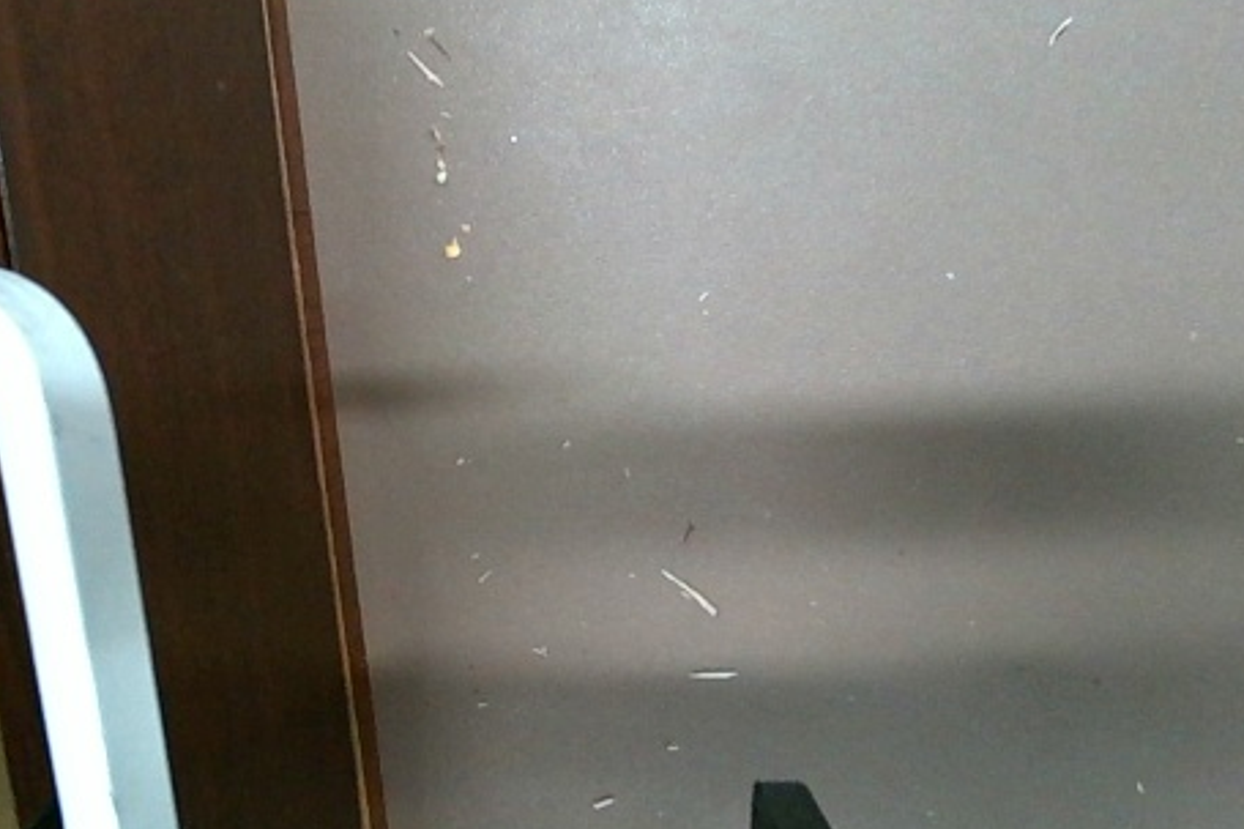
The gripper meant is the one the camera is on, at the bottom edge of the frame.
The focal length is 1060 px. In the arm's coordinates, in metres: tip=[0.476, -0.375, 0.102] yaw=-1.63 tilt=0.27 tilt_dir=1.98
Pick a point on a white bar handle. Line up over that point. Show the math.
White bar handle: pixel (53, 564)
Where the gripper would land: (572, 568)
Offset right in the picture ≈ -0.031 m
Offset up in the picture ≈ 0.054 m
Picture right, in the arm's axes = (cos(yaw), sin(yaw)) = (cos(-1.63), sin(-1.63)) = (-0.059, -0.998)
Picture up, in the arm's axes = (-sin(yaw), cos(yaw)) = (0.998, -0.059)
Move = offset right × picture right + offset up × picture up = -0.031 × (-0.059, -0.998) + 0.054 × (0.998, -0.059) = (0.056, 0.028) m
Target = tip + move = (0.476, -0.375) + (0.056, 0.028) = (0.532, -0.347) m
Distance to move = √(0.056² + 0.028²) = 0.063 m
Lined up to begin with (within 0.02 m)? 0.063 ≥ 0.02, so no
